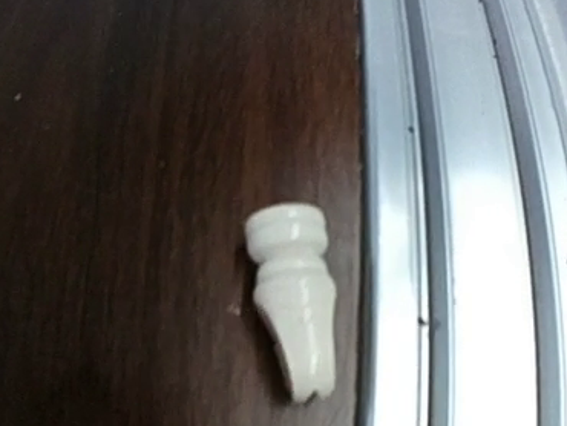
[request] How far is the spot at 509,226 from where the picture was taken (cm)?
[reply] 12.3
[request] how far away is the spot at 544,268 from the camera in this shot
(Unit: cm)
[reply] 11.9
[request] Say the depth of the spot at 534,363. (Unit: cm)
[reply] 10.9
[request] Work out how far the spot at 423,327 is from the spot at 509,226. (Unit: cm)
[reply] 3.6
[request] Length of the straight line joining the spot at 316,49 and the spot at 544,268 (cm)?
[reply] 8.5
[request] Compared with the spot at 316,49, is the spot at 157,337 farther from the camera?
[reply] no
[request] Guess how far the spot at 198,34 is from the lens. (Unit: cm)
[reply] 14.2
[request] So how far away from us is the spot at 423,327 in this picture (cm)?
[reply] 11.2
